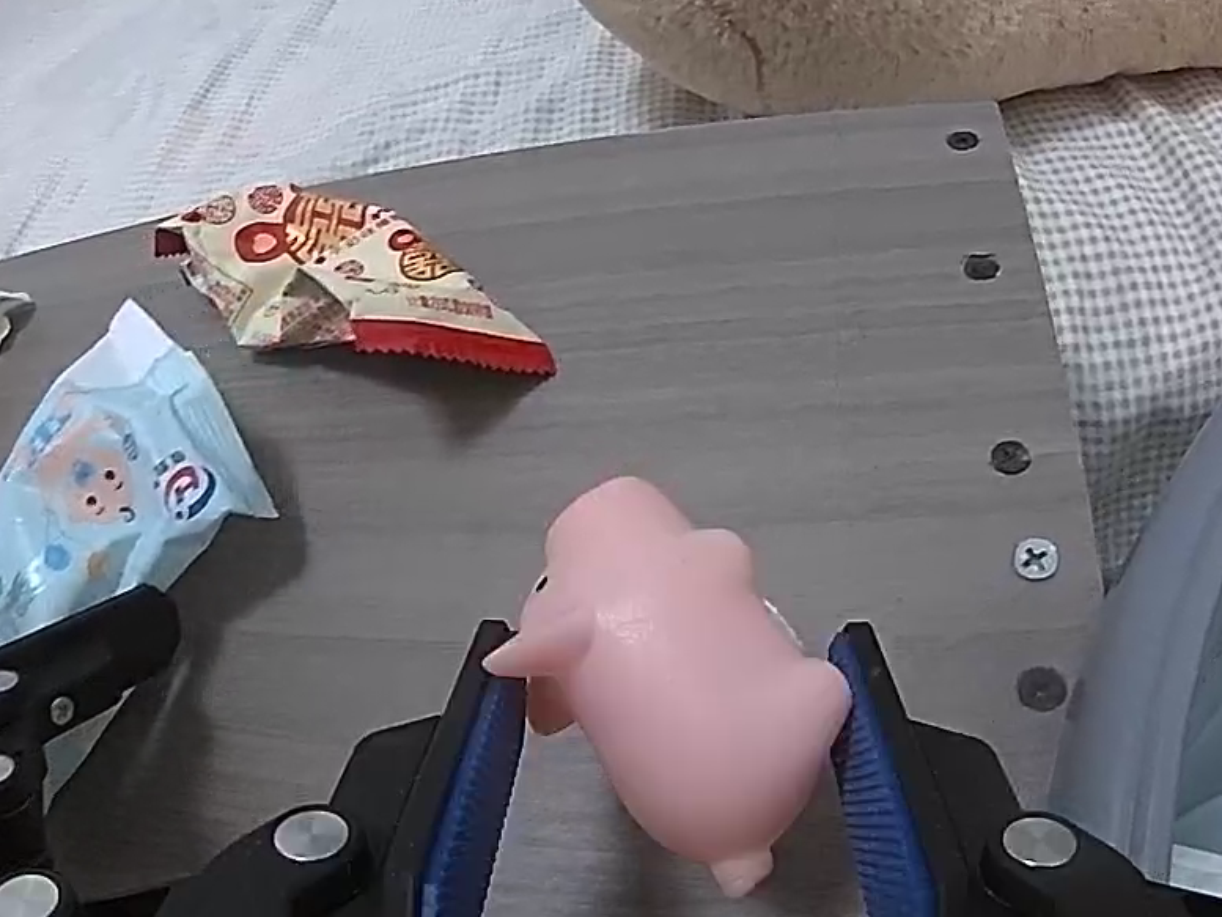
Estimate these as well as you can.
If a push sent the pale blue packet at (129, 464) sliding toward the pink toy pig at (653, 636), which direction would it head from the camera's viewpoint, left or right?
right

If the pale blue packet at (129, 464) and the pink toy pig were slid sideways until both sat on one line of sight from the camera, which would block the view of the other, the pink toy pig or the pale blue packet at (129, 464)?
the pink toy pig

From the camera's view, would pushing the pale blue packet at (129, 464) on its left side make it slide toward the pink toy pig?
yes

